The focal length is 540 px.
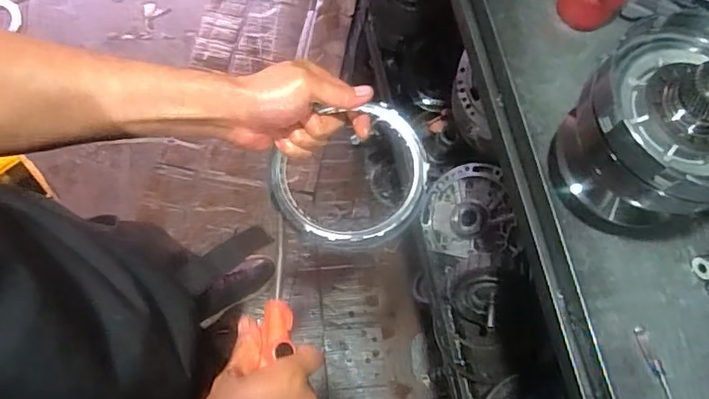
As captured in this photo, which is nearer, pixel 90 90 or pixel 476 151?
pixel 90 90

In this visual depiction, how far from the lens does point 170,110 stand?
439 millimetres

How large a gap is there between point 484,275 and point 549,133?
315 mm

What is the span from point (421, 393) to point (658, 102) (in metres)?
1.040

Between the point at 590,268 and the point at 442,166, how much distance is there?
0.499m

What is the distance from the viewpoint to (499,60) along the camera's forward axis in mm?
661

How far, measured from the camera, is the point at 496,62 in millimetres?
665

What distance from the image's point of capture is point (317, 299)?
1421mm

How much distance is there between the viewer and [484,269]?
0.879 meters

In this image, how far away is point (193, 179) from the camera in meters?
1.531

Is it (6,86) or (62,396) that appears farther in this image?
(6,86)

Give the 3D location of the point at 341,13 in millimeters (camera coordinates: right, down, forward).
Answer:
(-43, -584, 1760)

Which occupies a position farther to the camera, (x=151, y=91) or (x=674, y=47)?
(x=674, y=47)

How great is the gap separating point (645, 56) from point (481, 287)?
18.64 inches

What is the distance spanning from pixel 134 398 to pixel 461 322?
74.2cm

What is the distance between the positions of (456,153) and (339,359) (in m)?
0.636

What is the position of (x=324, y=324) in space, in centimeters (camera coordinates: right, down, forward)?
(-7.9, 32.6, 140.2)

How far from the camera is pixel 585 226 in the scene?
1.964 ft

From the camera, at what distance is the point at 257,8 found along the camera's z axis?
1765mm

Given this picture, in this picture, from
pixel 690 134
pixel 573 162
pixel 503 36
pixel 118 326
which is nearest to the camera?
pixel 118 326

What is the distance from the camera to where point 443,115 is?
1.076 metres

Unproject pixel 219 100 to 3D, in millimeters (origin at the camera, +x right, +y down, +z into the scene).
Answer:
(-111, -81, 451)

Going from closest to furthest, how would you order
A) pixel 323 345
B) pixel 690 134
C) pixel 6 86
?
1. pixel 6 86
2. pixel 690 134
3. pixel 323 345
